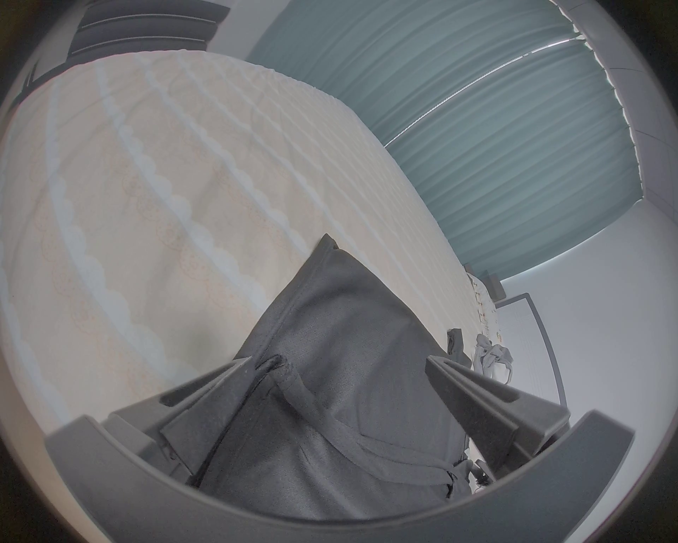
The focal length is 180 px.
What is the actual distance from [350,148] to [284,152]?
1.045ft

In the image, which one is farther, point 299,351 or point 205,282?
point 299,351

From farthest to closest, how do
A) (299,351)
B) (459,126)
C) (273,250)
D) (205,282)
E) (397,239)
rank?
(459,126) → (397,239) → (273,250) → (299,351) → (205,282)

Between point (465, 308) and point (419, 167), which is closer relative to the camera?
point (465, 308)

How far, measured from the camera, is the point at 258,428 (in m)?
0.089

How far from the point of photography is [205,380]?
0.059 meters

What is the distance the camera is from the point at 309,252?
0.642ft

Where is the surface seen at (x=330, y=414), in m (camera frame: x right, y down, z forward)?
(-0.006, 0.116, 0.126)

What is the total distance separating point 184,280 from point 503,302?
2067mm

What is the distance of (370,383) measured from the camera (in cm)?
16.9

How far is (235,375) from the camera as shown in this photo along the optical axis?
7.3 cm

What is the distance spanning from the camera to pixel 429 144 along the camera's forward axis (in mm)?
1143

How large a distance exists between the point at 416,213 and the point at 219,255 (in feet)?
2.473

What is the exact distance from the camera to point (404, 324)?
0.845 feet

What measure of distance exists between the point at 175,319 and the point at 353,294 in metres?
0.163

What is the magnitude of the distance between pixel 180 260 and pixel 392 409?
0.247 meters

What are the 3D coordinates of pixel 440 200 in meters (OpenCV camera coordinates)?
(0.860, -0.595, 1.362)

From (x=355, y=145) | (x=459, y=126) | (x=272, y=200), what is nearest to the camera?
(x=272, y=200)

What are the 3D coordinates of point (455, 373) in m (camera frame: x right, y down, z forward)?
(0.051, 0.044, 0.066)

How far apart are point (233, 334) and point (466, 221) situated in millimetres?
1807

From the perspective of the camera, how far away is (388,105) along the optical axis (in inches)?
41.84

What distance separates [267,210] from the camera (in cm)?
17.5

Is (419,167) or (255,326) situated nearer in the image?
(255,326)
